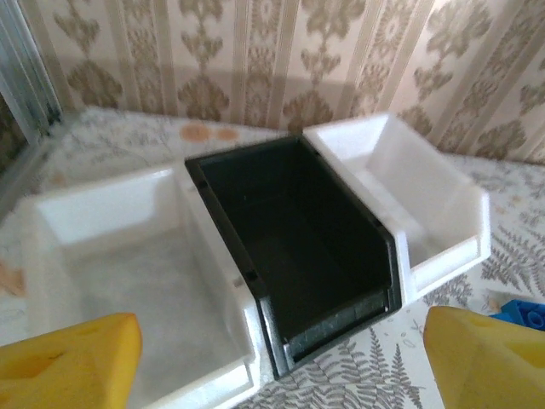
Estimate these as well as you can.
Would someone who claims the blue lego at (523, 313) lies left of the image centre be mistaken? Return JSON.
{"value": "yes"}
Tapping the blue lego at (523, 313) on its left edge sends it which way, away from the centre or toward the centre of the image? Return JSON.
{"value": "away from the centre"}
